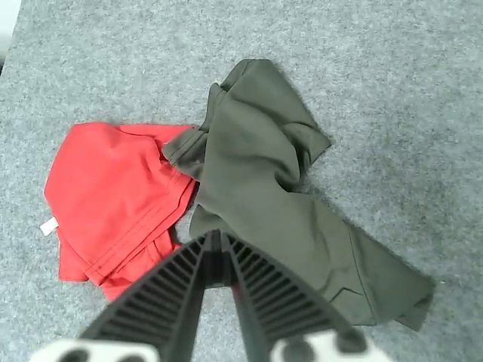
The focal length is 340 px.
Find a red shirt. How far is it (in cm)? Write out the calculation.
Location: (113, 196)
Edges: (50, 209), (183, 214)
Apparent size = sqrt((183 - 50)^2 + (214 - 209)^2) = 133 px
Physical size: about 13.5 cm
Depth = focal length * physical size / apparent size = 340 * 13.5 / 133 = 34.5 cm
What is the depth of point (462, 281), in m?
0.282
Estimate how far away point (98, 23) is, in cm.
43.5
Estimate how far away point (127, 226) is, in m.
0.331
